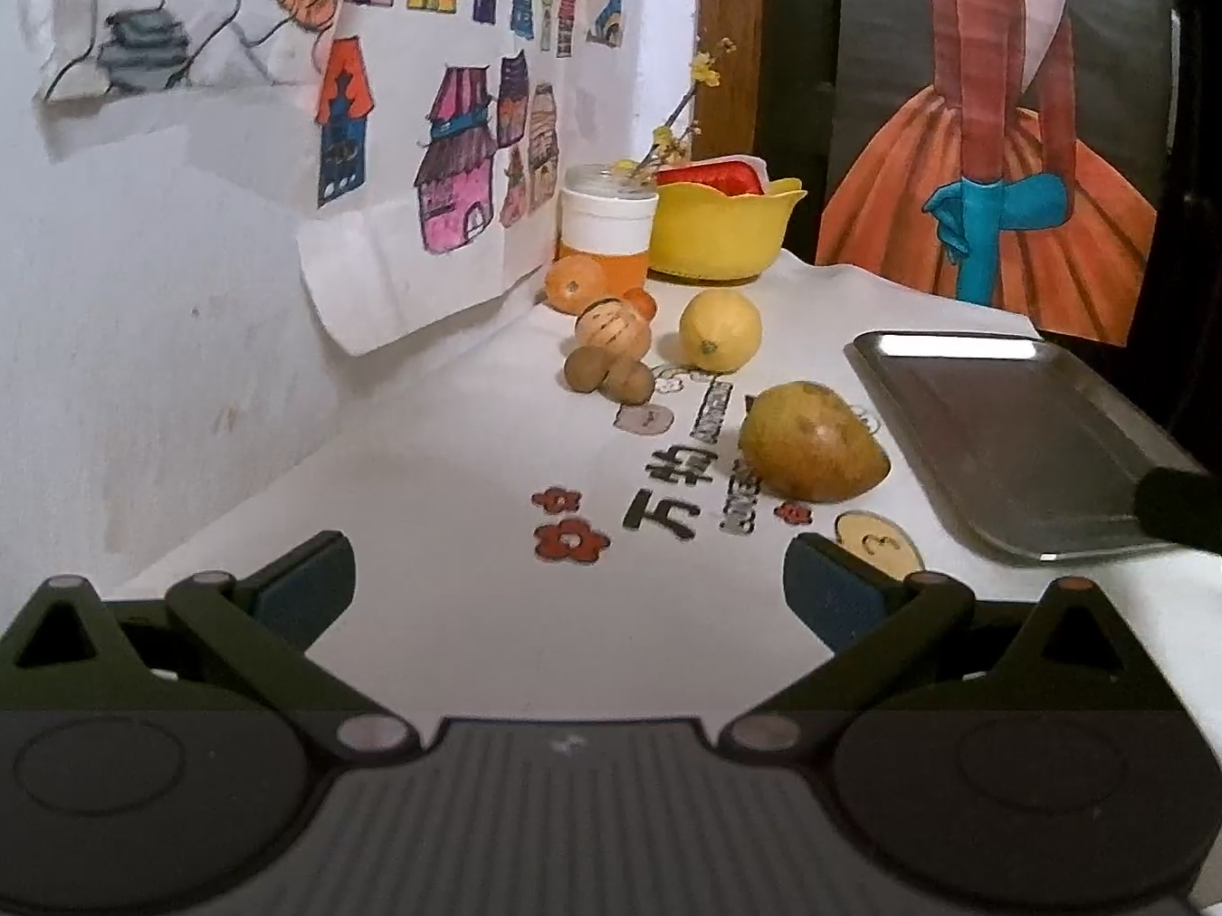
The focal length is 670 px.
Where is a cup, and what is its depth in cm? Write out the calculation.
Location: (606, 211)
Opposite edges: (560, 222), (650, 236)
Span in pixels = √((650 − 560)² + (236 − 222)²) = 91 px
Real span ≈ 7.7 cm
Distance = focal length × real span ÷ span in pixels = 670 × 7.7 ÷ 91 = 56.7 cm
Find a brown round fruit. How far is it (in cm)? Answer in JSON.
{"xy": [586, 366], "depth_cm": 40.1}
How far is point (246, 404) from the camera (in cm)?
27.1
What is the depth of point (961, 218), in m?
0.884
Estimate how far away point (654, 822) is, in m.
0.047
